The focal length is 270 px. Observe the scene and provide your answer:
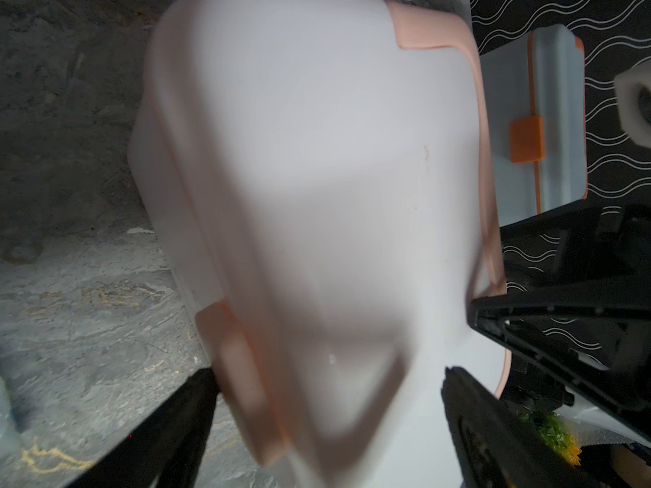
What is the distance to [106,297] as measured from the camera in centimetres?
16.7

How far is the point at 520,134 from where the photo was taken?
29.7 cm

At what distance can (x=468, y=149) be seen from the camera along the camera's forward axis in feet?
0.408

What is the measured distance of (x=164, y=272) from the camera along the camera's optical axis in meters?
0.186

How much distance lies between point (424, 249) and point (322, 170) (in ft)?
0.188

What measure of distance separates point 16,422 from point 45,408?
0.034 feet

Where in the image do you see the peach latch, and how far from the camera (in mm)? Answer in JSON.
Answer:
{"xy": [240, 380], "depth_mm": 89}

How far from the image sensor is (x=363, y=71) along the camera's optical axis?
0.081m

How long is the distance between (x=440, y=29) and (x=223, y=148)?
101mm

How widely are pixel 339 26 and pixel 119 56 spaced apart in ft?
0.534

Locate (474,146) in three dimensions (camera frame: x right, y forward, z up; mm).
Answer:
(72, 128, 45)

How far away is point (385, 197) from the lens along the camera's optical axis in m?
0.090

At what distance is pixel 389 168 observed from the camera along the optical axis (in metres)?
0.090

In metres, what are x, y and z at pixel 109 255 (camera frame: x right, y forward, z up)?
(-0.128, 0.167, -0.006)

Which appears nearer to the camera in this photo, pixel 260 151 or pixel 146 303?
pixel 260 151

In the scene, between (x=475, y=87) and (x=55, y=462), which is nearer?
(x=475, y=87)

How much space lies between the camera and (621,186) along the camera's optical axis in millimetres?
431

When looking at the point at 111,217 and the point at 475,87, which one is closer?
the point at 475,87
